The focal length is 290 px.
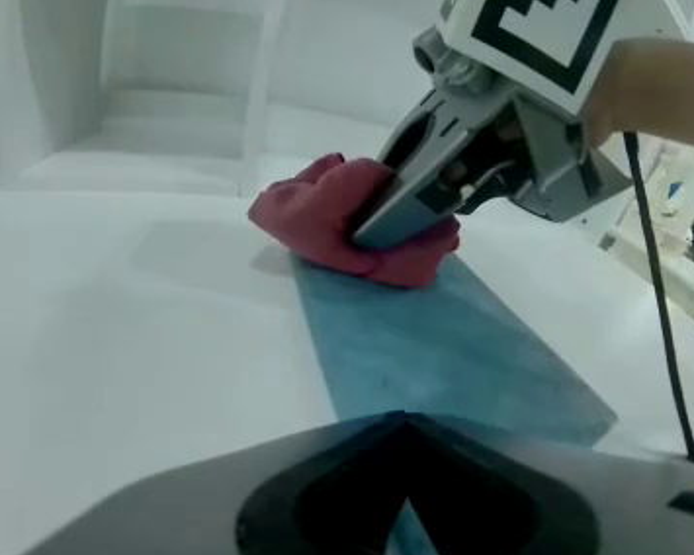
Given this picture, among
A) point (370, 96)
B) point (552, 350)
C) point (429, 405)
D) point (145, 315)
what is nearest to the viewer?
point (429, 405)

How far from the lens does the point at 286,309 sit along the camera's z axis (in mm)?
179

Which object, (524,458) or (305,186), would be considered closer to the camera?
(524,458)

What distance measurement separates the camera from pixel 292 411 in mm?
126

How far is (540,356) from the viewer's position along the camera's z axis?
0.554 feet

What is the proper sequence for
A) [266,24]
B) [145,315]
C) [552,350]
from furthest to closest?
[266,24] > [552,350] > [145,315]

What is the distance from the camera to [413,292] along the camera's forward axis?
0.673 ft

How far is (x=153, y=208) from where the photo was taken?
9.84 inches

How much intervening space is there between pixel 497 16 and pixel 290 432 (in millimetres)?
180

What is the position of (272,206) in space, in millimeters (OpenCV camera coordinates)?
(-43, -41, 167)

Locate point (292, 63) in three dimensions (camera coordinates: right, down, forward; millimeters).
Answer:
(-103, -356, 432)

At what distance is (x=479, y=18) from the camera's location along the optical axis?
0.075m

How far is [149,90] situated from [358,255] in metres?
0.477

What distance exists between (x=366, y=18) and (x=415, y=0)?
0.321ft

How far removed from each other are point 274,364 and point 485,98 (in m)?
0.159

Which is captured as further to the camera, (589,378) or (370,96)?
(370,96)

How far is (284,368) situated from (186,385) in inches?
1.81

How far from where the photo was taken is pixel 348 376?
0.463ft

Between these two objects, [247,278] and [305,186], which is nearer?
[305,186]

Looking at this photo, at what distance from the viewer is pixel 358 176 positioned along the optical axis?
157mm

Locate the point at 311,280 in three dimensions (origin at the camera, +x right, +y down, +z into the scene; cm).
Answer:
(-2.3, 0.2, 19.7)

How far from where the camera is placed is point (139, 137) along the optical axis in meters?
0.368

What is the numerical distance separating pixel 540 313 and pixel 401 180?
0.183m
